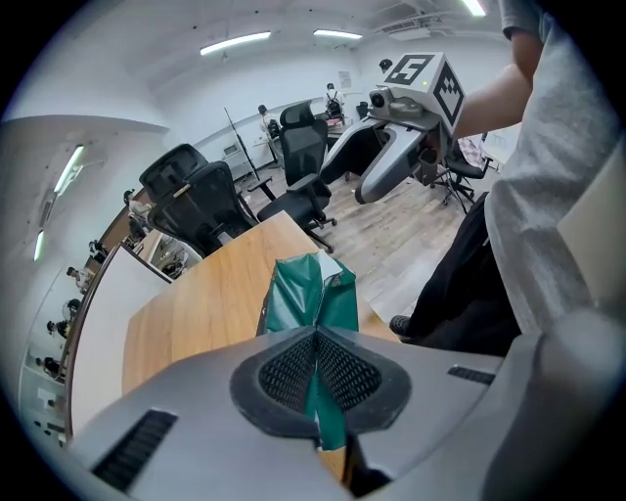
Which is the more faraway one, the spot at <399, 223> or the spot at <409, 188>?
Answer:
spot at <409, 188>
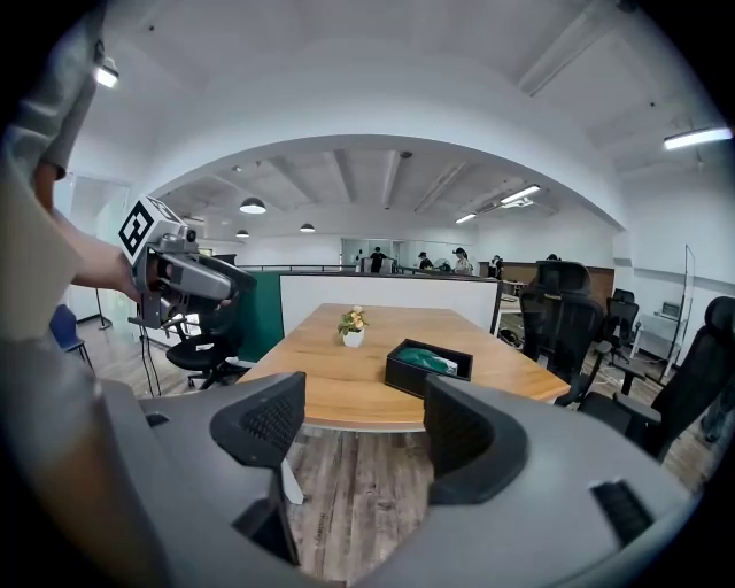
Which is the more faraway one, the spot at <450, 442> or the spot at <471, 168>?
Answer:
spot at <471, 168>
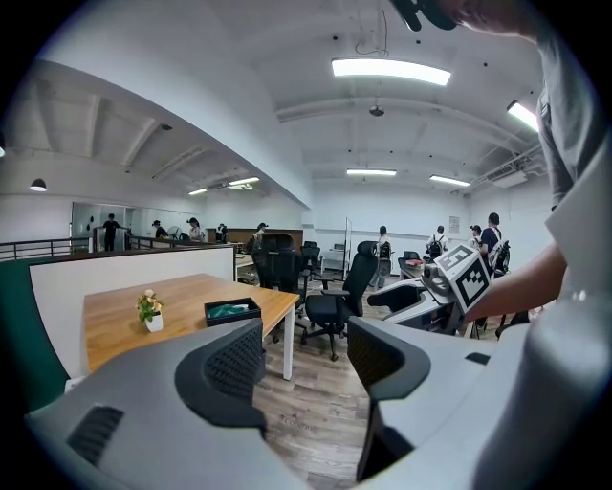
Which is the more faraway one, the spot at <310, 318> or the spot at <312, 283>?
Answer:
spot at <312, 283>
